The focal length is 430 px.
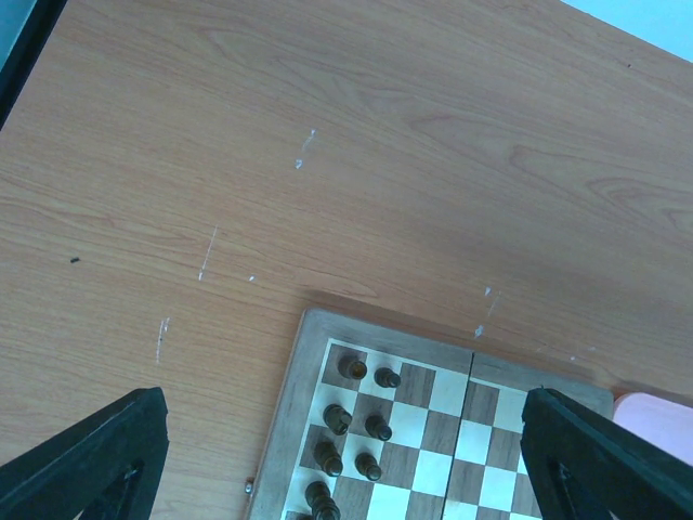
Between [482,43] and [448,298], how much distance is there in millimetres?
265

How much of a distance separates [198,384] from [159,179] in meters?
0.166

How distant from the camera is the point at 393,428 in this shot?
12.82 inches

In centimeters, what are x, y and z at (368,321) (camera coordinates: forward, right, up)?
(36.0, 2.2, -5.0)

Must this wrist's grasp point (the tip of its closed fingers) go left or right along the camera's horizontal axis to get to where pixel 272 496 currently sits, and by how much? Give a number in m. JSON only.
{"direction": "left", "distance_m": 0.051}

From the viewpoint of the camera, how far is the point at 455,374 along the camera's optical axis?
34.3 cm

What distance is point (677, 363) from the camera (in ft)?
1.384

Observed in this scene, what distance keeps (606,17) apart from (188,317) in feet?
1.768

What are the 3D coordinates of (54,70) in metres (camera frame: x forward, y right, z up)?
(0.337, -0.232, 0.154)

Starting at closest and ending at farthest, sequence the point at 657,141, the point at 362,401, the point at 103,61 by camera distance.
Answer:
the point at 362,401 → the point at 103,61 → the point at 657,141

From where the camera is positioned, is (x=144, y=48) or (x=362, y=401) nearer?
(x=362, y=401)

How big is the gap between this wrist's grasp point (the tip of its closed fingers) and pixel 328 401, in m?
0.235

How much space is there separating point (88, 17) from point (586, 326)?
0.523 meters

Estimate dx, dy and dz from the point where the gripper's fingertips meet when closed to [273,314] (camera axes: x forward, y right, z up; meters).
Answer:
(0.249, -0.057, -0.008)

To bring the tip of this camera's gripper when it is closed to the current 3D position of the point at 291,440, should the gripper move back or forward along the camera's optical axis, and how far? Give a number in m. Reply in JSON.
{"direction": "forward", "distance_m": 0.214}

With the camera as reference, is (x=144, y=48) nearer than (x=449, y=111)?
Yes

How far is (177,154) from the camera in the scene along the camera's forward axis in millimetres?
347

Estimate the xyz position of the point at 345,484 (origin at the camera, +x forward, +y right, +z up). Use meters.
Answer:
(0.312, 0.003, -0.165)

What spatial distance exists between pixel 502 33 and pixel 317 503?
1.536ft

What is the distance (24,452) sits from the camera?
29.2 centimetres

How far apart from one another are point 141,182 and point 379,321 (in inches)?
8.87

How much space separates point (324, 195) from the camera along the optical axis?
0.369 meters

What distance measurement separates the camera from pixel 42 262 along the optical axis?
0.313m

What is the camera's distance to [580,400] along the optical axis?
366 mm

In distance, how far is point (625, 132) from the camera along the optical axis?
45.2 centimetres

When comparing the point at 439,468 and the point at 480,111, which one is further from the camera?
the point at 480,111

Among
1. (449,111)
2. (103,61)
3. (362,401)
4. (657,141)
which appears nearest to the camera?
(362,401)
